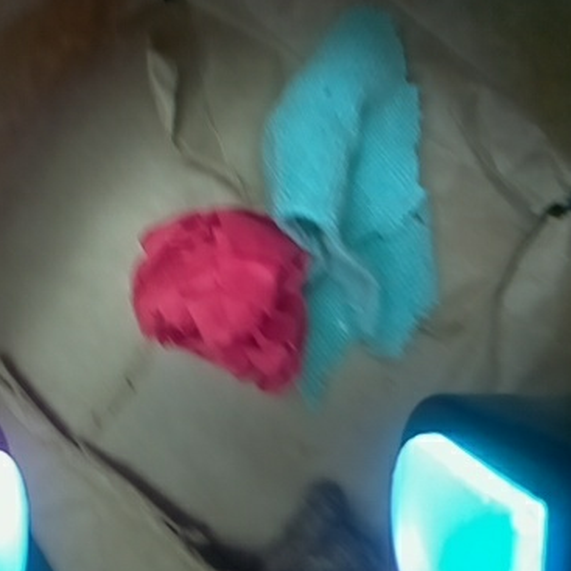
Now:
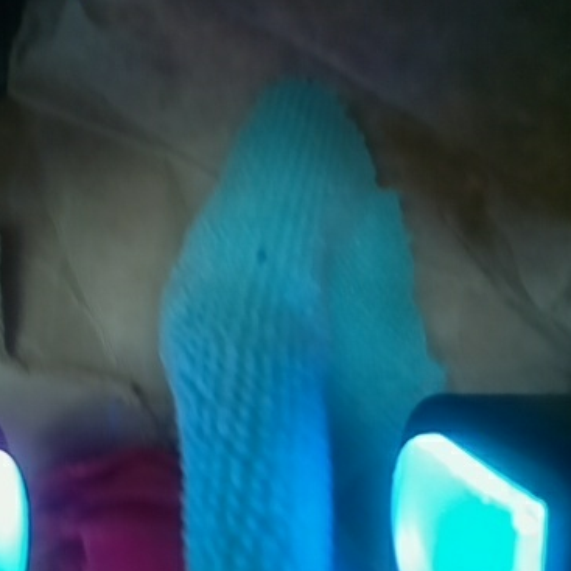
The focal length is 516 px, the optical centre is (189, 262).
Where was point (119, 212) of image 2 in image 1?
[241, 78]
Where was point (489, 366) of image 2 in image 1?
[462, 209]
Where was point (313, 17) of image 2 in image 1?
out of view
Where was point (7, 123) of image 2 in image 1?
[178, 12]
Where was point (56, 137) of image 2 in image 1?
[208, 25]
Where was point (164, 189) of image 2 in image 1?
[272, 68]
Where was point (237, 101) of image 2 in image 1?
[328, 15]
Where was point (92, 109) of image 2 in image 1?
[234, 10]
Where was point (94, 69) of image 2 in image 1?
out of view
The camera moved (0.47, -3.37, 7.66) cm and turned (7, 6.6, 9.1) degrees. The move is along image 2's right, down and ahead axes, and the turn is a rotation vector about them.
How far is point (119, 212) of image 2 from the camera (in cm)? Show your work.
Same point in image 1: (241, 78)
Lens distortion: small
With the camera's turn undone = (241, 78) rotated by (-7, -6.6, -9.1) degrees = (157, 146)
Parallax in y = 146 − 212 = -66 px
Pixels from centre = 146 − 262 = -116 px
Depth = (focal length × move down − pixels from centre × move ahead) ÷ parallax = (516 × (-3.37) − (-116) × 7.66) ÷ (-66) = (-1738.92 − (-888.56)) ÷ (-66) = -850.36 ÷ (-66) = 12.9 cm
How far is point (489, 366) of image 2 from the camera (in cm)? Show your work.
Same point in image 1: (462, 209)
Lens distortion: too large to triangulate
Depth ≈ 11.6 cm
